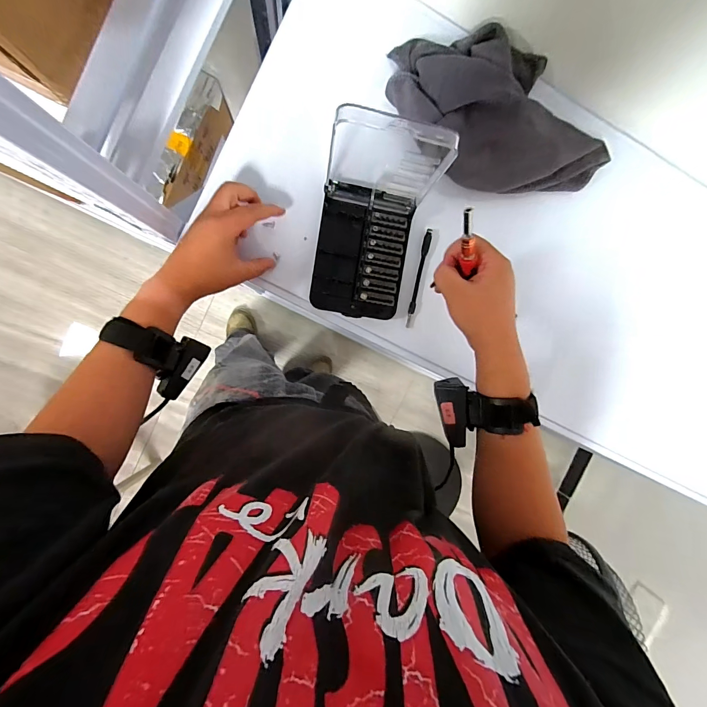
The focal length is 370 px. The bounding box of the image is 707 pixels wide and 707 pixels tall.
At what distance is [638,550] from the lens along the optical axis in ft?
3.581

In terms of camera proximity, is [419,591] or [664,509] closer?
[419,591]

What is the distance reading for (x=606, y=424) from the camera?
1.094 meters

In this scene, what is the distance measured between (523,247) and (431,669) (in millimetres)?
486

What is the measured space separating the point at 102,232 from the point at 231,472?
4.176 ft

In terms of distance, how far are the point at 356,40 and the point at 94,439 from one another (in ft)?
1.722

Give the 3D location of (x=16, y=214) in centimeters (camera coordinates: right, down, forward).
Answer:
(-113.0, -46.5, 123.3)

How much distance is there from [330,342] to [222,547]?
1.205m

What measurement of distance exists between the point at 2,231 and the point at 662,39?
1.942 m

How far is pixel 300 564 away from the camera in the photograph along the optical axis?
0.204 m

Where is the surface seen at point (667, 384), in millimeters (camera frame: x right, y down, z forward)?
(791, 78, 928)

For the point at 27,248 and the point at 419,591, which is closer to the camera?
the point at 419,591

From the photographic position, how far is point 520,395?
356mm

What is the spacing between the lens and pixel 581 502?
130.9 centimetres

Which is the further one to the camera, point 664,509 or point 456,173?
point 664,509

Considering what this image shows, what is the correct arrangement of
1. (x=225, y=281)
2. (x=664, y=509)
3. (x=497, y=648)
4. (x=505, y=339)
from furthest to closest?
(x=664, y=509) → (x=225, y=281) → (x=505, y=339) → (x=497, y=648)

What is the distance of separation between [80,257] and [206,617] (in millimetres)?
1439

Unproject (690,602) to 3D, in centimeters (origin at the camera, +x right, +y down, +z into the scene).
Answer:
(90.4, 66.7, 98.6)

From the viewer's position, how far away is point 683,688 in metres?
1.005

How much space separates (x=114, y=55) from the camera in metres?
0.333

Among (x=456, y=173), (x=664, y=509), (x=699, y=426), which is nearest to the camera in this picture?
(x=456, y=173)

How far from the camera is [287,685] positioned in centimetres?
16.6

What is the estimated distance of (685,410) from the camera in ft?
2.927
